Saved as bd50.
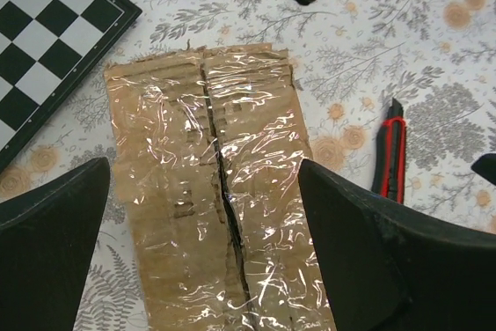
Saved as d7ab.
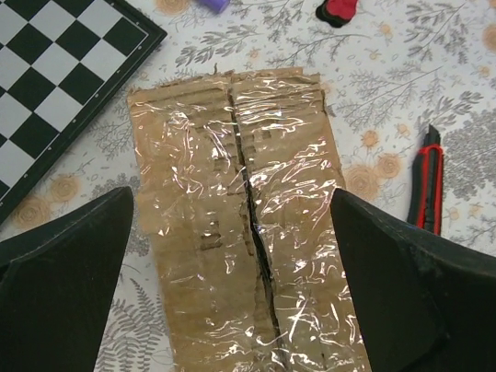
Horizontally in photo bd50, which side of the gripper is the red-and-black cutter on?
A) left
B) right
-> B)
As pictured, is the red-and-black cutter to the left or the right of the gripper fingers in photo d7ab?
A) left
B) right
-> B)
